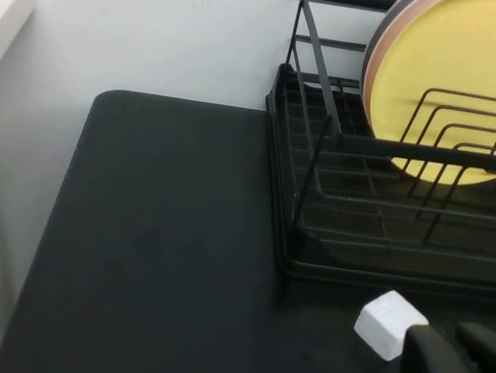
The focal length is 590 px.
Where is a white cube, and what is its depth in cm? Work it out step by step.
Position in the image: (388, 324)
Edge pixels: (368, 345), (408, 302)
Size in pixels = sqrt((408 - 368)^2 + (345 - 302)^2) = 59 px
Actual size: about 4.3 cm
Depth = focal length * actual size / size in pixels = 590 * 4.3 / 59 = 43.0 cm
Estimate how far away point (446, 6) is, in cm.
53.2
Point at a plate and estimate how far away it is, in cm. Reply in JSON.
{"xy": [462, 92], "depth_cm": 57.6}
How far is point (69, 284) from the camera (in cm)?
44.9
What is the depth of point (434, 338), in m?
0.103
